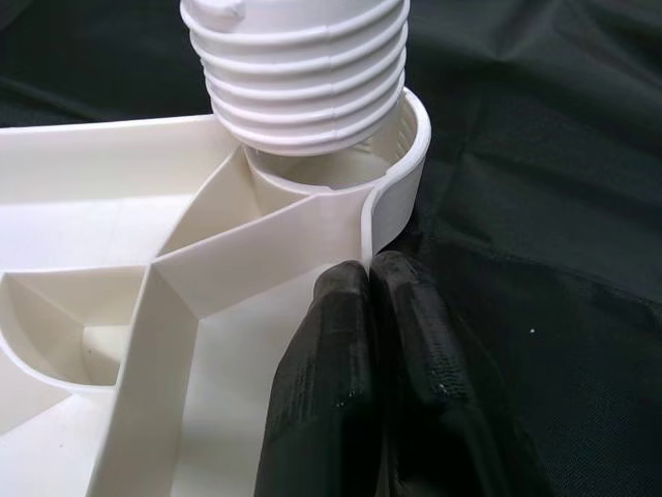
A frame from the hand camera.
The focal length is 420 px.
Measured from the camera, the spot at (460,54) is 0.191m away.
The camera is separated from the spot at (643,41) by 0.189m.
From the lens, the spot at (72,245) is about 0.162m away.
Straight-line distance, the spot at (167,261) to the spot at (460,54): 0.156m.
From the viewpoint of this photo, the spot at (220,313) is 0.139m away.
